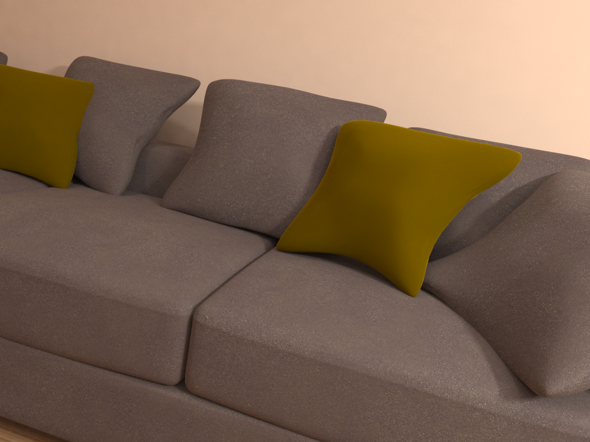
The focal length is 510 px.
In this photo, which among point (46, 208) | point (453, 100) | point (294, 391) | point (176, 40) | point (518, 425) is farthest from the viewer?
point (176, 40)

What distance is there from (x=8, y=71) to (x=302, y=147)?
4.50 ft

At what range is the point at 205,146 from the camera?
6.63ft

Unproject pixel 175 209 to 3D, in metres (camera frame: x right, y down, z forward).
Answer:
(-0.48, -0.04, 2.03)

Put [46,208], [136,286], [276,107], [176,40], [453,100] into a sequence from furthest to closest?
[176,40]
[453,100]
[276,107]
[46,208]
[136,286]

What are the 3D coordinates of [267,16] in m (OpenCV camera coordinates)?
(-0.13, -1.00, 2.50)

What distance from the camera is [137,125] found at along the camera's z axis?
2207mm

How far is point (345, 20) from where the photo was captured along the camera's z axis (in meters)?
2.41

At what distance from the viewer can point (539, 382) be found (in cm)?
104

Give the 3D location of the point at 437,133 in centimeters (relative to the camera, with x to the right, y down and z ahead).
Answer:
(56, -34, 200)

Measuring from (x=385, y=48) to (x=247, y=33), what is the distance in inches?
27.1

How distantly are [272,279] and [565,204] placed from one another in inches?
32.5

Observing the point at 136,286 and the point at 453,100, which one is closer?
the point at 136,286

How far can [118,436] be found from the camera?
136 centimetres

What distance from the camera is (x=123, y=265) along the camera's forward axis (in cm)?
137

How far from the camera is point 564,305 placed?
1131 millimetres

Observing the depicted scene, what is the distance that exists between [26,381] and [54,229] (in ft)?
1.42

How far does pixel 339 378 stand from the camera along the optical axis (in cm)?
116

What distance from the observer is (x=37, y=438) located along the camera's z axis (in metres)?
1.47

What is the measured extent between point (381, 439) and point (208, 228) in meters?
0.99

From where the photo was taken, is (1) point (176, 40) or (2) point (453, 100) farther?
(1) point (176, 40)

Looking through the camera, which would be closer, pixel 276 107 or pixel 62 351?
pixel 62 351

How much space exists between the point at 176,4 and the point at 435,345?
2178 millimetres
